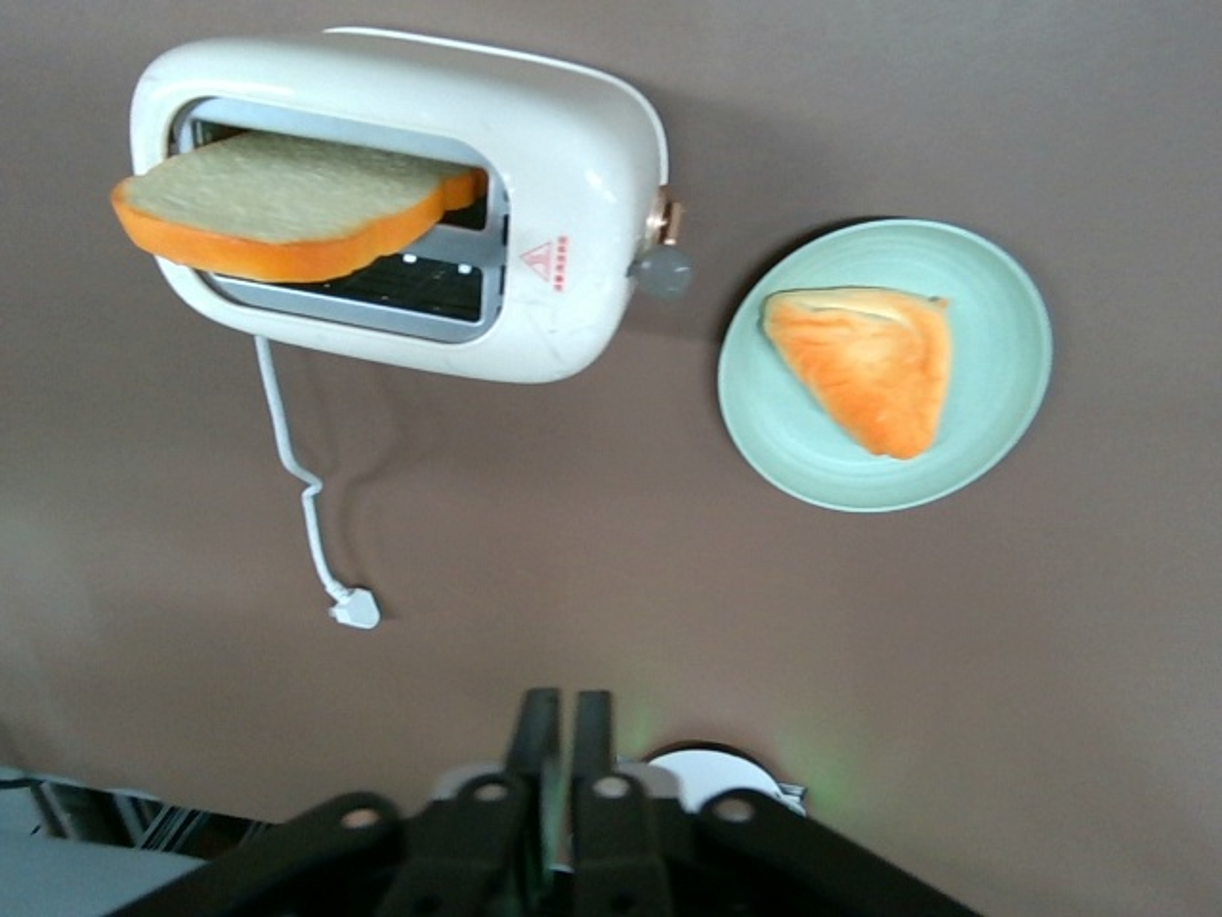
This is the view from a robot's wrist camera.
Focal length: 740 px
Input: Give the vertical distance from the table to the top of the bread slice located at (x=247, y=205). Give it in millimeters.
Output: 238 mm
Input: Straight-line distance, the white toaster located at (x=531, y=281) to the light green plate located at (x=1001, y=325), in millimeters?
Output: 306 mm
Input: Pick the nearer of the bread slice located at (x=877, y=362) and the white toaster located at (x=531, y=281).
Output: the white toaster
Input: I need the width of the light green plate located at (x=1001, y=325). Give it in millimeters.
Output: 201 mm
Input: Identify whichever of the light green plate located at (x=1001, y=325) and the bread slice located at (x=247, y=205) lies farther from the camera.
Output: the light green plate
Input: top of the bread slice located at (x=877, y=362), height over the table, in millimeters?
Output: 49 mm
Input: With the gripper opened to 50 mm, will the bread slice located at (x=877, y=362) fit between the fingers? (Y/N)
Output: N
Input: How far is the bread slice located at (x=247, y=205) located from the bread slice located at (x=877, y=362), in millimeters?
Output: 334 mm
